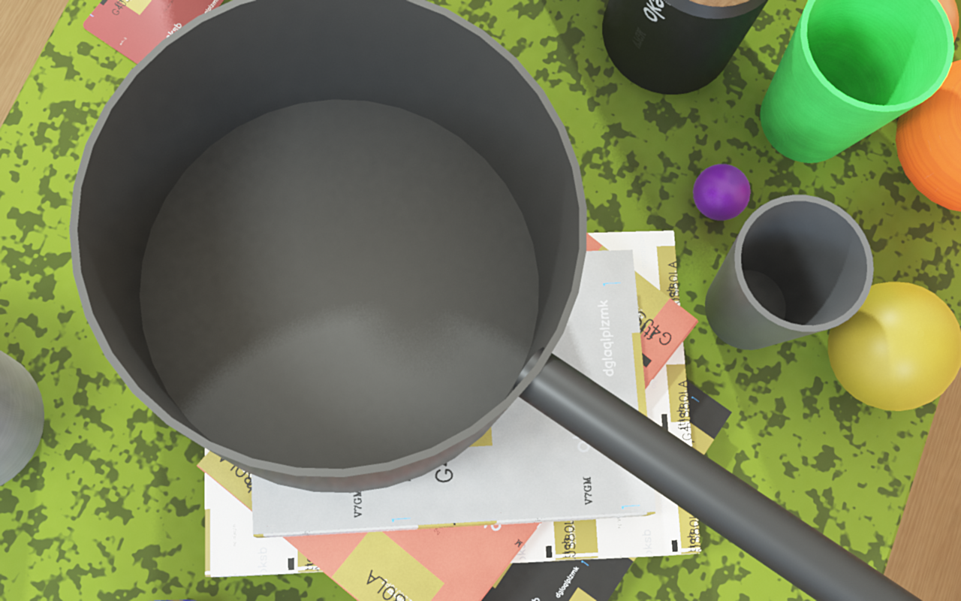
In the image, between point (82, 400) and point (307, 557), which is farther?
point (82, 400)

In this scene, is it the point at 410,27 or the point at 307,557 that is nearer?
the point at 410,27

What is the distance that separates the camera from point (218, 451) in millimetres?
472

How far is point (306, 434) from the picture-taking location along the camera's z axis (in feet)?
1.923

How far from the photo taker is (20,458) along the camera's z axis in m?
0.634

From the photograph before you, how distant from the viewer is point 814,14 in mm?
649

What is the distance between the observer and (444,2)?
722 mm

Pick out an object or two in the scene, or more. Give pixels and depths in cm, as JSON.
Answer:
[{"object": "ball", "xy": [721, 191], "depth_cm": 67.7}, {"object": "cup", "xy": [859, 66], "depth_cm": 69.6}]

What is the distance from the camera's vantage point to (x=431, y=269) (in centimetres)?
60.8

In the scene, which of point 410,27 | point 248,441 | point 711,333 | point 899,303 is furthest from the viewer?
point 711,333

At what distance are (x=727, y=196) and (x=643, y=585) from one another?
209mm

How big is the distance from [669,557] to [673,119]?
242mm

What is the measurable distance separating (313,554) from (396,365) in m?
0.097

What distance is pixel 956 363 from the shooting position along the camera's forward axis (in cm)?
64.0

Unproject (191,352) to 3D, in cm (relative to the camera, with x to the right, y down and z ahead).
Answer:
(-13.4, 2.4, 59.1)

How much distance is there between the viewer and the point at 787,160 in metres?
0.716

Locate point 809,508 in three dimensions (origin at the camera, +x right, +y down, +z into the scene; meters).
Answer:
(0.174, 0.110, 0.672)

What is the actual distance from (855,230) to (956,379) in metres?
0.853
